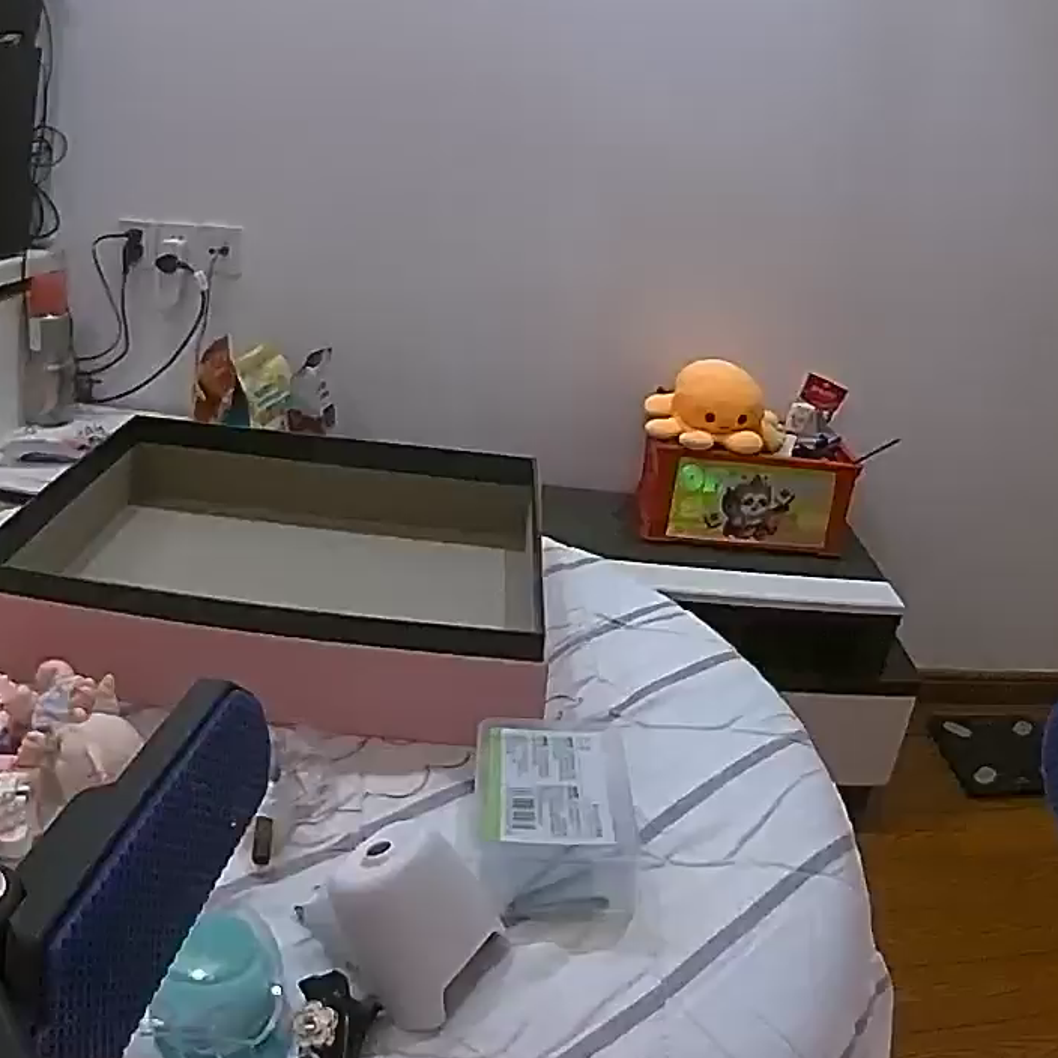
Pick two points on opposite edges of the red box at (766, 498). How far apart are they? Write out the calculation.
Actual span ≈ 33.7 cm
Edge pixels: (636, 489), (847, 505)
Span in the image = √((847 - 636)² + (505 - 489)²) = 212 px
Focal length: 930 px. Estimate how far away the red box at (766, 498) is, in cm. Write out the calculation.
Depth = focal length × actual span / span in the image = 930 × 33.7 / 212 = 147.8 cm
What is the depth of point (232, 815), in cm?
9.3
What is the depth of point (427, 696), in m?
0.381
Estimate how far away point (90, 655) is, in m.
0.355
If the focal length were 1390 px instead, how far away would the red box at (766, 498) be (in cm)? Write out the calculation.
Depth = focal length × actual span / span in the image = 1390 × 33.7 / 212 = 221.0 cm
